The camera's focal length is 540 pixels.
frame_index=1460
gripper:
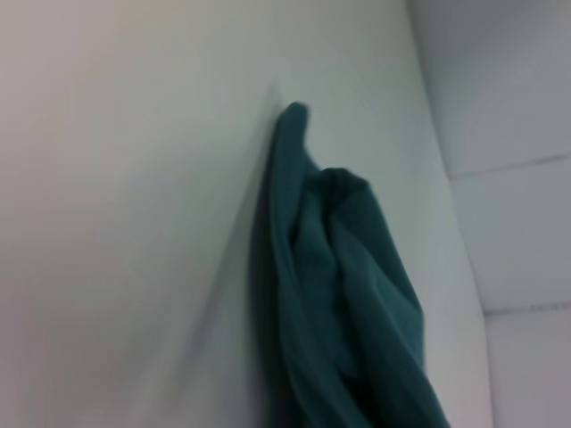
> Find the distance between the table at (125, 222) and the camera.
The table at (125, 222) sits about 17.3cm away.
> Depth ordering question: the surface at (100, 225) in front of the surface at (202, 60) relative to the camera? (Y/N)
Y
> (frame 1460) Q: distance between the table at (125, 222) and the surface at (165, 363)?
I get 4.9cm.
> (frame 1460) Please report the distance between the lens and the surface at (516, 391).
105.9cm or so.
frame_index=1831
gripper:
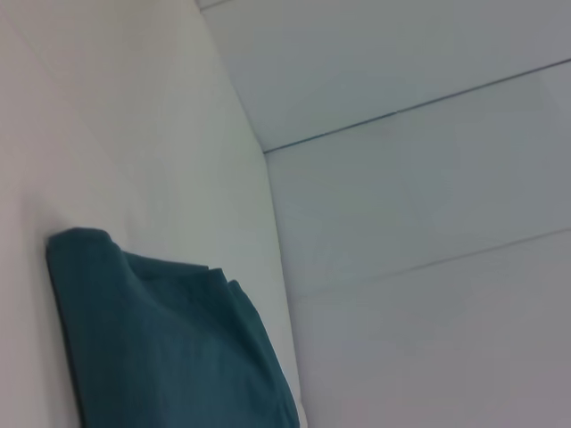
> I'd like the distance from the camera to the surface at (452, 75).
Roughly 110.9cm from the viewpoint.
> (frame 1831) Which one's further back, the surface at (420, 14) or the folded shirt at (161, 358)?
The surface at (420, 14) is the more distant one.
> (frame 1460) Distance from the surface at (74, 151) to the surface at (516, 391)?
I'd say 109.8cm.
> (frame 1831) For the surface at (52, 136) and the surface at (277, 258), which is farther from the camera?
My answer is the surface at (277, 258).
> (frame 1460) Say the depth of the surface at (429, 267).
About 68.2cm.
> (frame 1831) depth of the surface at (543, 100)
110.5cm, roughly.
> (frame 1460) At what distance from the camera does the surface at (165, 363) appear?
That's 18.1cm.
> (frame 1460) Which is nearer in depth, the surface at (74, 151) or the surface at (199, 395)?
The surface at (74, 151) is nearer the lens.
